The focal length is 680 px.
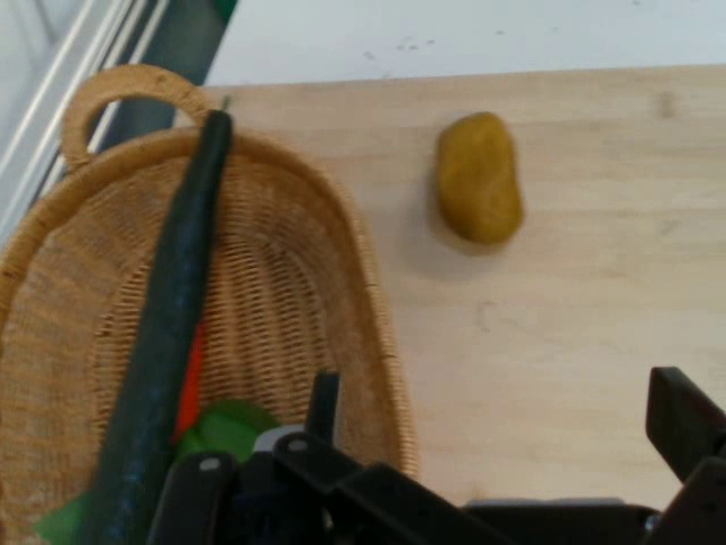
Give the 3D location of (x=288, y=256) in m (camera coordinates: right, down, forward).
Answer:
(-0.054, -0.011, 0.497)

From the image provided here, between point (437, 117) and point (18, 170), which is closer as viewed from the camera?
point (437, 117)

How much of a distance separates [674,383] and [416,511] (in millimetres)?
87

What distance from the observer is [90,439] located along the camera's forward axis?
0.474 metres

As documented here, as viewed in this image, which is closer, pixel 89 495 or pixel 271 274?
pixel 89 495

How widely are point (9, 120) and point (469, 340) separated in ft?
1.613

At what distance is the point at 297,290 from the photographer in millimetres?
484

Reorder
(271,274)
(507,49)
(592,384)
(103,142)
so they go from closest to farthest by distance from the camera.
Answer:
1. (592,384)
2. (271,274)
3. (507,49)
4. (103,142)

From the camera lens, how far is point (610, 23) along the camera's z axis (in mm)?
548

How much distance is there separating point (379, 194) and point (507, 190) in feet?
0.349

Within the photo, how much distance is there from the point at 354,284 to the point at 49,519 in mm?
230

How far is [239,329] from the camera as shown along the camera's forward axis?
482mm

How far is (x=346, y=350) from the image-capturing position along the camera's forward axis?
453 millimetres

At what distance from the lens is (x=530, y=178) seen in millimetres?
492

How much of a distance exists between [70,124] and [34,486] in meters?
0.236

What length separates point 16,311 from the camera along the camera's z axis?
1.543 feet

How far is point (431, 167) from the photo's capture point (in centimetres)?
51.1

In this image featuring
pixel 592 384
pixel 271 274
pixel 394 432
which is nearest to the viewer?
pixel 394 432

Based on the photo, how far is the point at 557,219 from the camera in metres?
0.476

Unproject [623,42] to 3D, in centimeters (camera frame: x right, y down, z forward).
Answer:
(20.2, -17.9, 53.9)

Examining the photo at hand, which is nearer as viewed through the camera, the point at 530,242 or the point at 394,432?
the point at 394,432

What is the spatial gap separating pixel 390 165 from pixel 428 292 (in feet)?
0.353

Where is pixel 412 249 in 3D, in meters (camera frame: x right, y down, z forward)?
(0.035, -0.016, 0.489)
